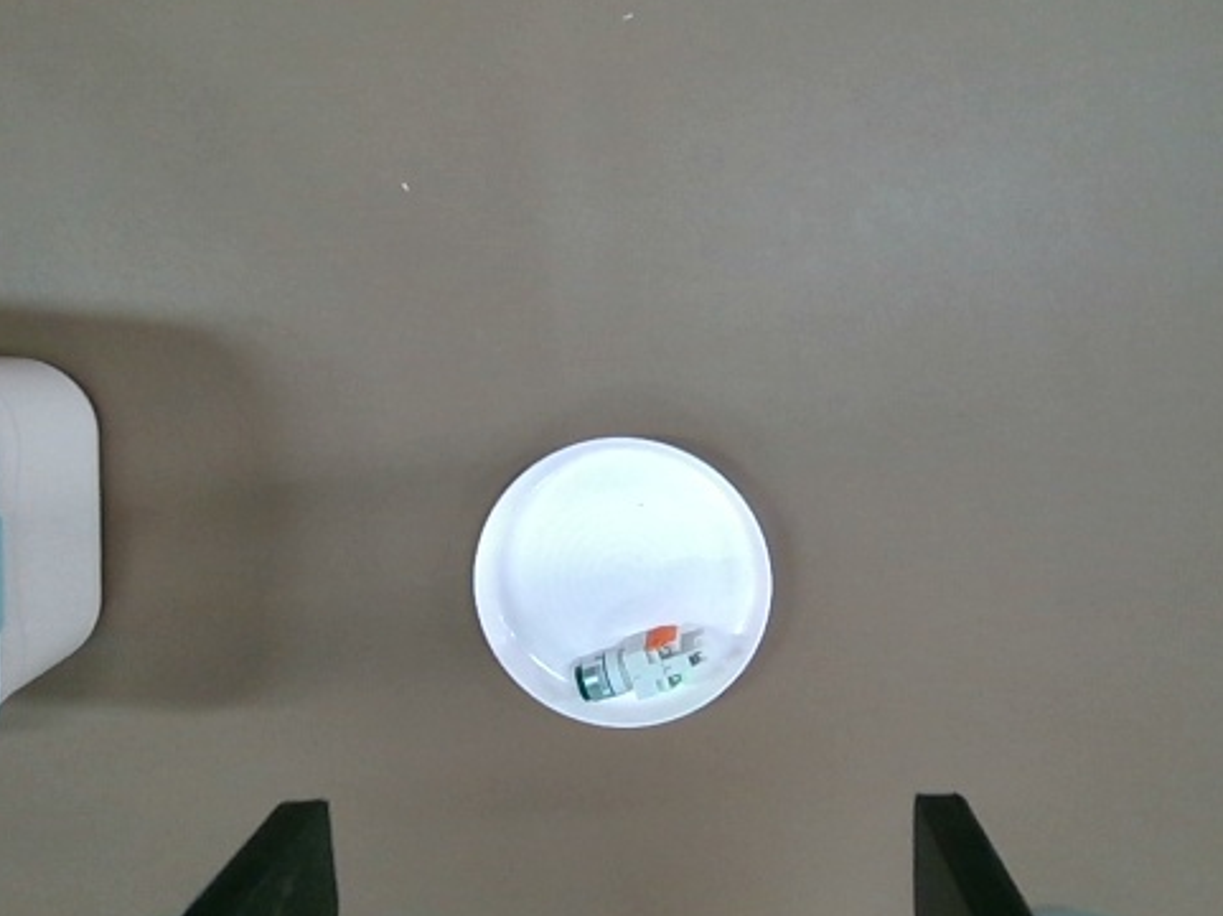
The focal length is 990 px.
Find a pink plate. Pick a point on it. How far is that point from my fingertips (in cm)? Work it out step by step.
Where the fingertips would meet: at (625, 815), depth ~ 16.4 cm
Pink plate: at (611, 522), depth ~ 61.9 cm
Forward = object depth - fingertip depth = 61.9 - 16.4 = 45.5 cm
Right of the fingertips ~ -3.8 cm
Down from the fingertips ~ -1.8 cm
Total distance = sqrt(forward**2 + right**2 + down**2) = sqrt(45.5**2 + (-3.8)**2 + (-1.8)**2) = 45.7 cm
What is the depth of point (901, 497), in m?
0.614
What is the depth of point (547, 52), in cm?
58.5
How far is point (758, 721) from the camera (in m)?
0.638
